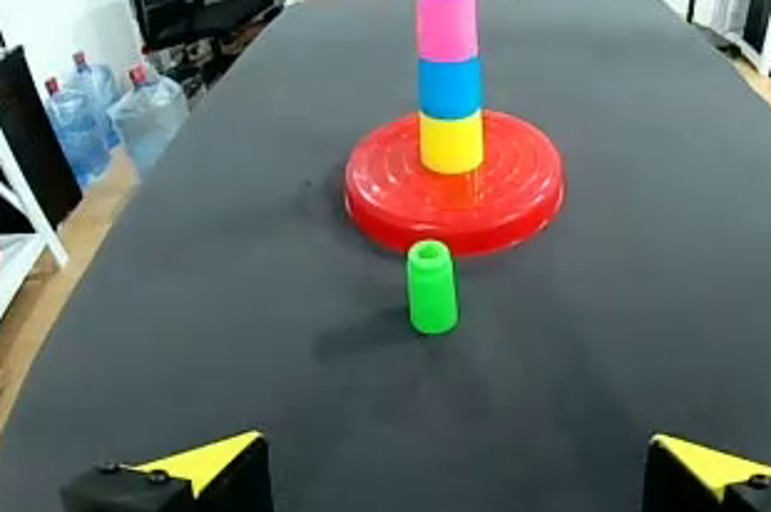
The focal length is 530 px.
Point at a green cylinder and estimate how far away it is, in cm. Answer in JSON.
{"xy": [433, 284], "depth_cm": 28.7}
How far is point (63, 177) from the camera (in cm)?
163.1
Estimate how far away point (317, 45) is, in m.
0.688
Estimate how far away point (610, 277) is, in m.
0.339
